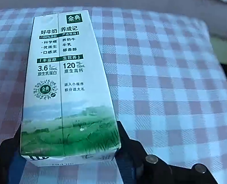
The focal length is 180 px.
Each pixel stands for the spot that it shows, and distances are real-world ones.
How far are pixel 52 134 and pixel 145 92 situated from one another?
0.338 ft

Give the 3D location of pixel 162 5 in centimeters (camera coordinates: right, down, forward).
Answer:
(10.3, -16.3, 30.3)

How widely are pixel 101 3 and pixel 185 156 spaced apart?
11.01 inches

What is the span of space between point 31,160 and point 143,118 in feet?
0.322

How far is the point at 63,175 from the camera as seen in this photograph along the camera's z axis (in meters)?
0.116

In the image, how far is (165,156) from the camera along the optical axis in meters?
0.134

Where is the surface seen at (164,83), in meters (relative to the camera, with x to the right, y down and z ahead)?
(0.054, -0.009, 0.176)

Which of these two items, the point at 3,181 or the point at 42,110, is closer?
the point at 3,181

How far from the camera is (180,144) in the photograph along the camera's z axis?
0.140m

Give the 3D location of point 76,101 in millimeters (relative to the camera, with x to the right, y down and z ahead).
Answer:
(-21, 6, 99)

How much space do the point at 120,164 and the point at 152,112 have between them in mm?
73

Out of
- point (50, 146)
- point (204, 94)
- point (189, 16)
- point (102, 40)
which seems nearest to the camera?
point (50, 146)

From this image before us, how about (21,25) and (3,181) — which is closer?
(3,181)

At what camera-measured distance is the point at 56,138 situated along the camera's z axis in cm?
8.7

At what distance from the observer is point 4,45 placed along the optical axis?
0.183 m

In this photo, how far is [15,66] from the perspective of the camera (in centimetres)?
16.7

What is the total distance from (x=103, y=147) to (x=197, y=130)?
106 mm

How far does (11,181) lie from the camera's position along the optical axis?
0.203ft

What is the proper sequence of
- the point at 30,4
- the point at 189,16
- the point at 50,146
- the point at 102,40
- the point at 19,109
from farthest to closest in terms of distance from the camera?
the point at 189,16 > the point at 30,4 > the point at 102,40 > the point at 19,109 > the point at 50,146

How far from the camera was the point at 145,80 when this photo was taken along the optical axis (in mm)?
174

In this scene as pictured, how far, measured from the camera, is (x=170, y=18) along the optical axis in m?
0.248

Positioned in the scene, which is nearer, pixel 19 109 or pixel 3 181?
pixel 3 181

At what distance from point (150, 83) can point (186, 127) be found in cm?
5.7
